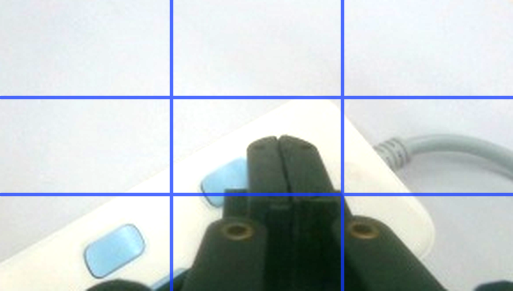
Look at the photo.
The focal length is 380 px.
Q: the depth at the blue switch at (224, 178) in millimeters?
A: 130 millimetres
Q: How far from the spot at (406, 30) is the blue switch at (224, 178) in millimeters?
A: 136 millimetres
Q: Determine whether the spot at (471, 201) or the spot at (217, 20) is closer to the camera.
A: The spot at (471, 201)
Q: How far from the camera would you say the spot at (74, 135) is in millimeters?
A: 168 millimetres
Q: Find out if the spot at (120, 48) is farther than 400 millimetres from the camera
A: No
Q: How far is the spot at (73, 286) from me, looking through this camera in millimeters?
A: 114 millimetres
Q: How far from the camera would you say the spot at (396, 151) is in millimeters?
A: 150 millimetres
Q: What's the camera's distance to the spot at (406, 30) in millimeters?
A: 204 millimetres
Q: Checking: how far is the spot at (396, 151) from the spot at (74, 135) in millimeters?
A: 136 millimetres
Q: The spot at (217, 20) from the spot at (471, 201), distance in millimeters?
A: 147 millimetres
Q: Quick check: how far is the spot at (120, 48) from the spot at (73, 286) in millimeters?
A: 120 millimetres
